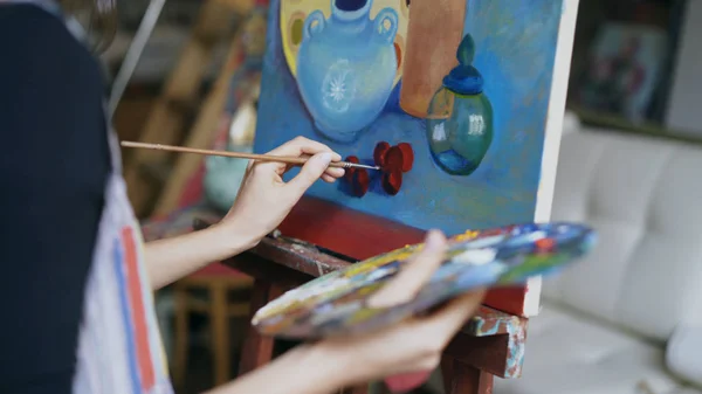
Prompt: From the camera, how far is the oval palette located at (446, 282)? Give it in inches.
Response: 40.2

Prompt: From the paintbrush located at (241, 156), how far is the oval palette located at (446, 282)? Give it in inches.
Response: 15.6

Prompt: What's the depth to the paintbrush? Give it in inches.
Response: 52.3

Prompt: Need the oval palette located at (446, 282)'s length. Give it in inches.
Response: 13.1

